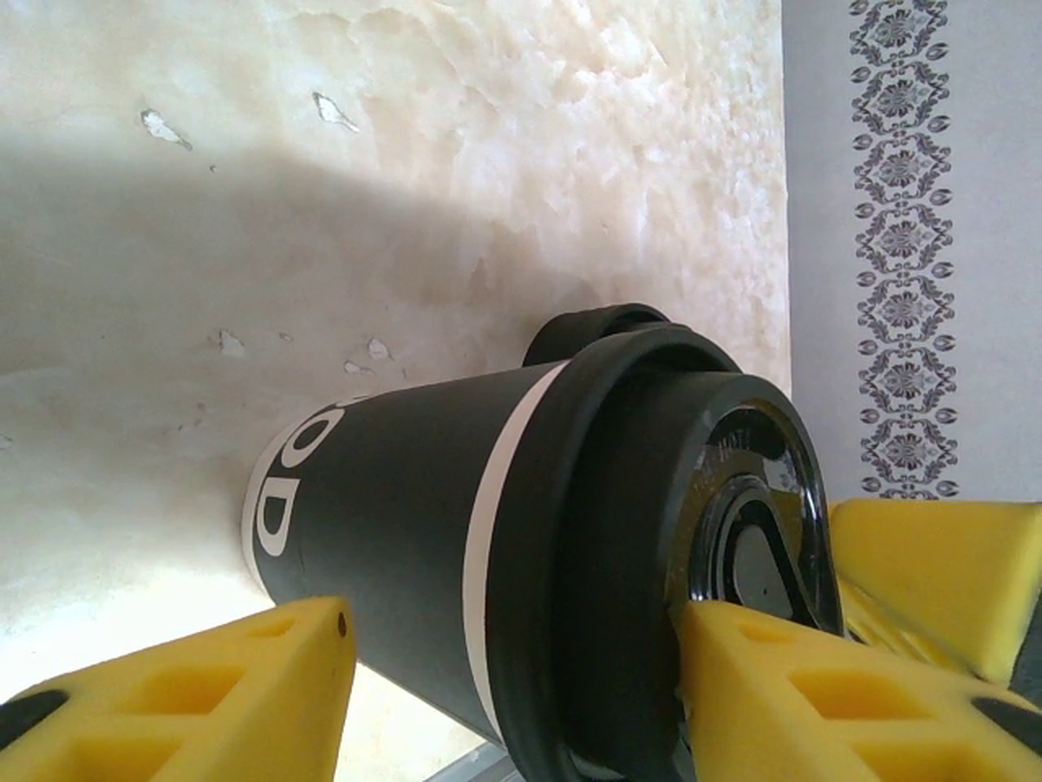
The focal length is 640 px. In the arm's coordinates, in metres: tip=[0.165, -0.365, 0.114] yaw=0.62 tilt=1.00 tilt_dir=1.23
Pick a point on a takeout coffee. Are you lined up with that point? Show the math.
Takeout coffee: at (409, 507)
Where the gripper would land if lowered straight down: (515, 630)
Gap right in the image ≈ 0.000 m
Gap up in the image ≈ 0.016 m
Image right, in the arm's axes = (cos(yaw), sin(yaw)) = (cos(0.62), sin(0.62)) = (0.814, 0.581)
Image up, in the arm's axes = (-sin(yaw), cos(yaw)) = (-0.581, 0.814)
Move = gap right × image right + gap up × image up = 0.000 × (0.814, 0.581) + 0.016 × (-0.581, 0.814) = (-0.009, 0.013) m
New position = tip + move = (0.165, -0.365) + (-0.009, 0.013) = (0.156, -0.352) m
Distance to move = √((-0.009)² + 0.013²) = 0.016 m
Lined up (within 0.02 m)? 0.016 < 0.02, so yes
